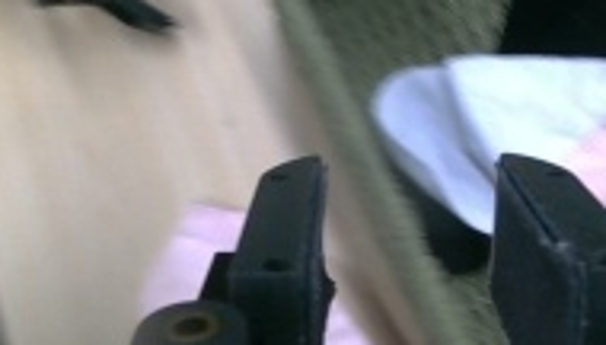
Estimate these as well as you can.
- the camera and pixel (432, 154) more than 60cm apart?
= No
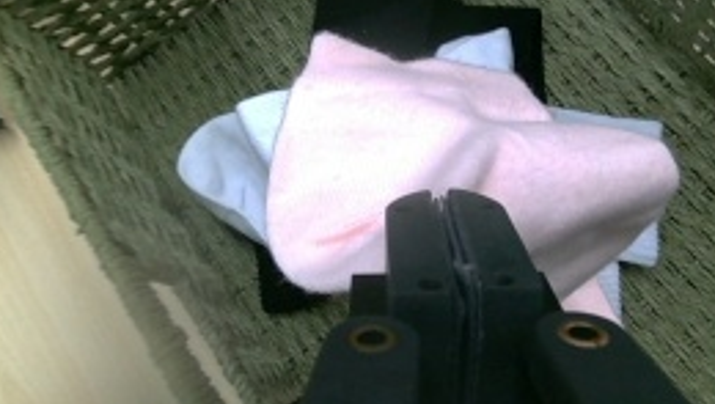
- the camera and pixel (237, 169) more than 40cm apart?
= No
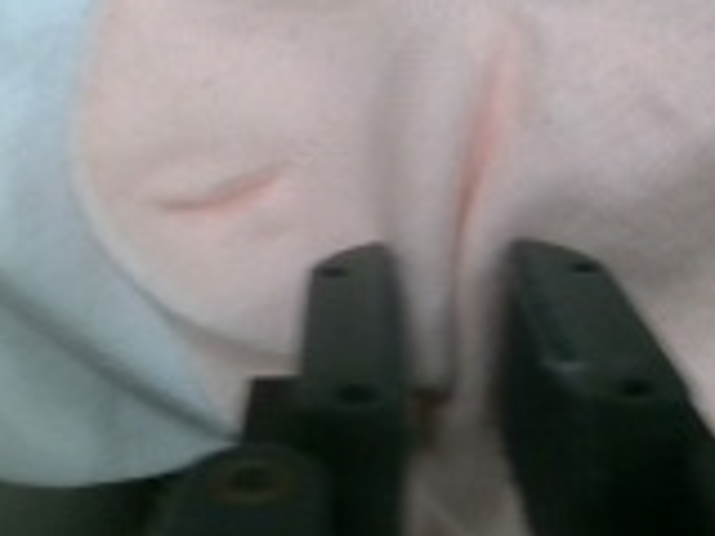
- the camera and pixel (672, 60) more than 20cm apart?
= No
